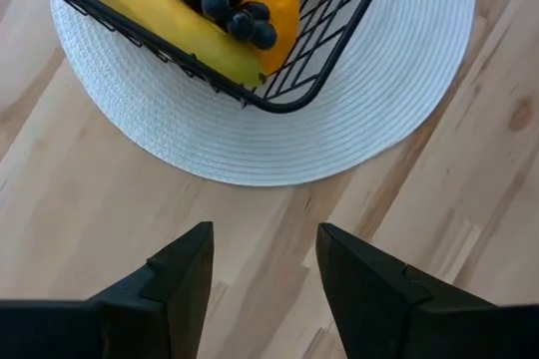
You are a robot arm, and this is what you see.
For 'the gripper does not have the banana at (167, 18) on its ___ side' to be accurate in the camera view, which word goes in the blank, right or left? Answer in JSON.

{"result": "right"}

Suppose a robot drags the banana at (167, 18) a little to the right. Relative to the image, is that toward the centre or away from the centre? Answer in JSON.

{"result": "toward the centre"}

